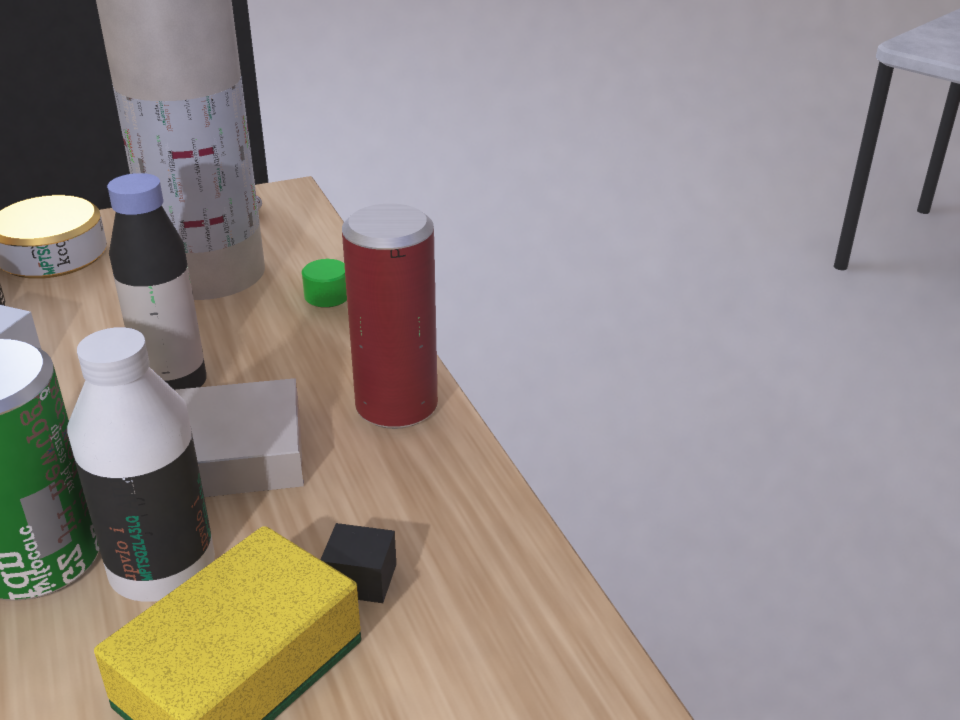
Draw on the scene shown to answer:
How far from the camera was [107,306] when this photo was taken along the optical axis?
771 millimetres

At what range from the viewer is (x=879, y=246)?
2.232 meters

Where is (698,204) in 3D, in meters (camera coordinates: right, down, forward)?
(0.509, -0.362, 2.402)

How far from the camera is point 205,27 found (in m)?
0.680

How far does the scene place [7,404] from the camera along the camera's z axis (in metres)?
0.468

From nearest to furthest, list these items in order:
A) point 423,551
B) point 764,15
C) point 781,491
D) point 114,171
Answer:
1. point 423,551
2. point 114,171
3. point 781,491
4. point 764,15

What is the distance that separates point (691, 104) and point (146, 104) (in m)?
2.466

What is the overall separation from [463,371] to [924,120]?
1.762 m

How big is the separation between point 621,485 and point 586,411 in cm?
19.2

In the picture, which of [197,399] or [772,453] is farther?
[772,453]

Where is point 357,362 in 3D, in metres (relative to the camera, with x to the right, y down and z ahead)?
(-0.075, 0.002, 0.629)

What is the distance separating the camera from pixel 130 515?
49.6cm

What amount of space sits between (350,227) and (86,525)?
21.3 centimetres

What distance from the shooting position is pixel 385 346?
0.610m

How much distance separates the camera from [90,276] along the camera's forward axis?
0.809 m

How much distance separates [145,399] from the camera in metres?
0.479

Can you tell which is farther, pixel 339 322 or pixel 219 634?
pixel 339 322

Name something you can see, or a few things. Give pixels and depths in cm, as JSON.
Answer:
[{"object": "sponge", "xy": [234, 637], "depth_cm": 45.8}, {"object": "bottle", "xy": [138, 469], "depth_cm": 48.2}]
